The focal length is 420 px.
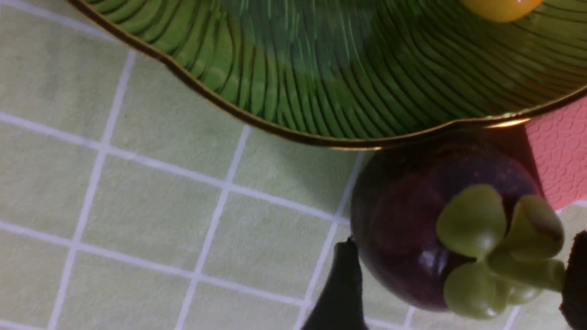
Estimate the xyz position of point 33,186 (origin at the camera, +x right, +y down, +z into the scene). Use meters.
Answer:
(-0.101, 0.005, 0.157)

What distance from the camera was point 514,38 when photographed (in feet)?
0.492

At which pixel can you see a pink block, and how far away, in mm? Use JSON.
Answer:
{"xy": [556, 156], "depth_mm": 143}

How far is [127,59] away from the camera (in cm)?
15.3

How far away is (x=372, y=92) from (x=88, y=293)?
0.135 m

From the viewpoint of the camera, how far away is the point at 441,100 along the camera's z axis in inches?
5.56

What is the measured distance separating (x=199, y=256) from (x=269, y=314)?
3.9 centimetres

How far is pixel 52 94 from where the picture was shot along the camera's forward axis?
6.00 inches

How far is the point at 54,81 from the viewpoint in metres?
0.152

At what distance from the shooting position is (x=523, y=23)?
0.497 feet

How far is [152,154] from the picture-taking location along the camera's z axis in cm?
16.0

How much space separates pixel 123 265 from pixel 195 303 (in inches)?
1.28

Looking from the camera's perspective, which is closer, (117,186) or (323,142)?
(323,142)

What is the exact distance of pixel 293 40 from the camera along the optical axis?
5.97 inches

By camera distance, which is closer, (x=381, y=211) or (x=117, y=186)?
(x=381, y=211)

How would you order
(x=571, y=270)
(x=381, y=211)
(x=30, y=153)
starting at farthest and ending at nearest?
(x=30, y=153) → (x=381, y=211) → (x=571, y=270)

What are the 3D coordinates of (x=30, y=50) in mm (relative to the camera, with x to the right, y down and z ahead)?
(-97, -44, 149)

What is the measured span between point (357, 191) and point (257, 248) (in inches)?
1.98
